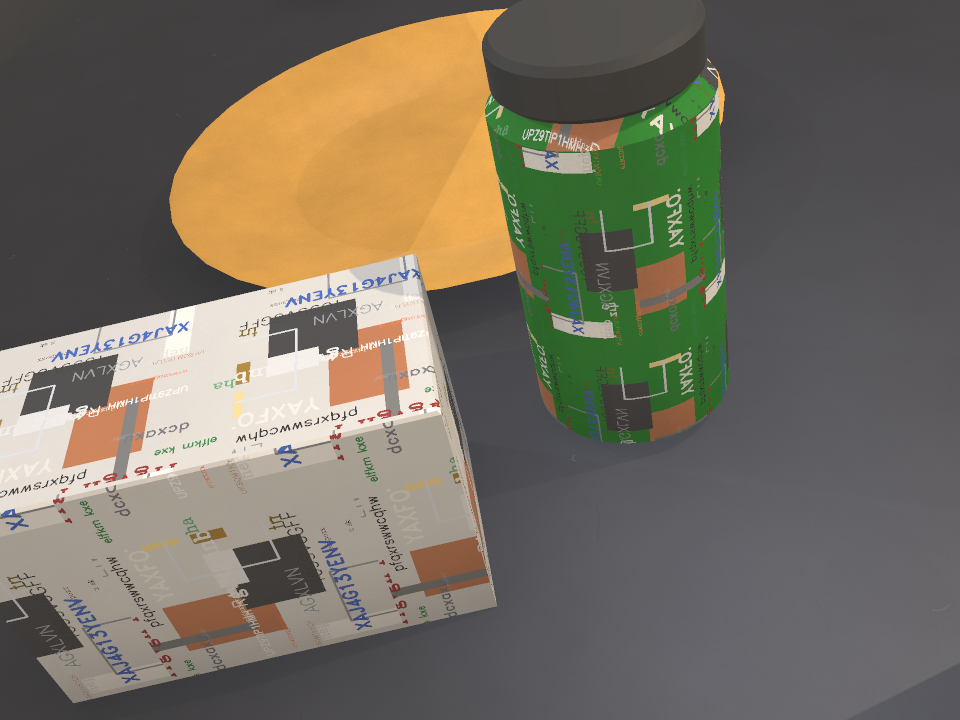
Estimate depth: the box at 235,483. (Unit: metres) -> roughly 0.24 m
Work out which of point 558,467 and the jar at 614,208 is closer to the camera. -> the jar at 614,208
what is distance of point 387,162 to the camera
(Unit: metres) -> roughly 0.48 m
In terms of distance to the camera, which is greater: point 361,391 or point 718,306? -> point 718,306
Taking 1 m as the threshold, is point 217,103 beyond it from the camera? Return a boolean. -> false
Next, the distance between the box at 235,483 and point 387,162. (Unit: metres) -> roughly 0.27 m
